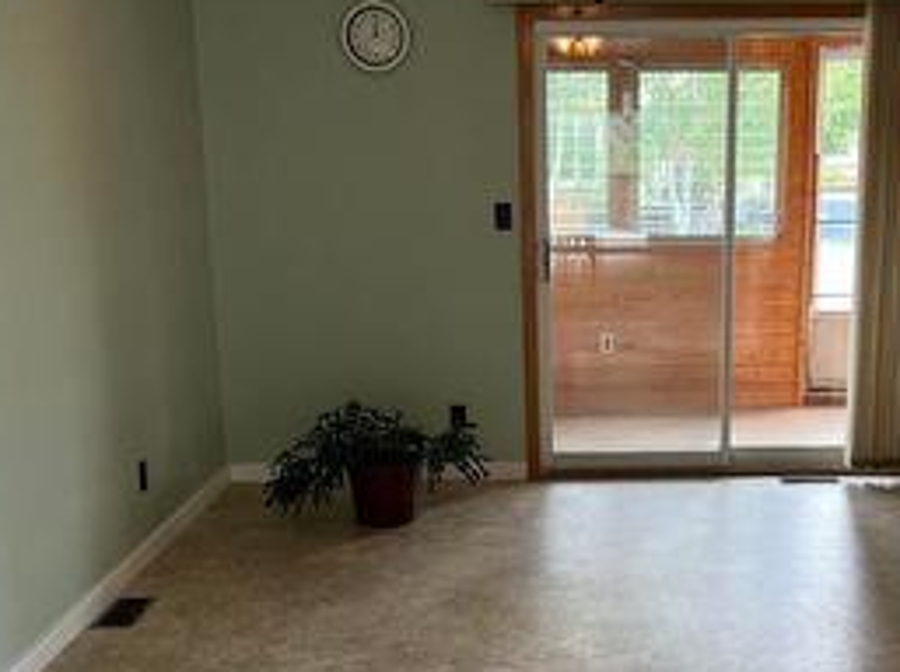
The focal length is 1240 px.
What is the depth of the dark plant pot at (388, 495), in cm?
510.5
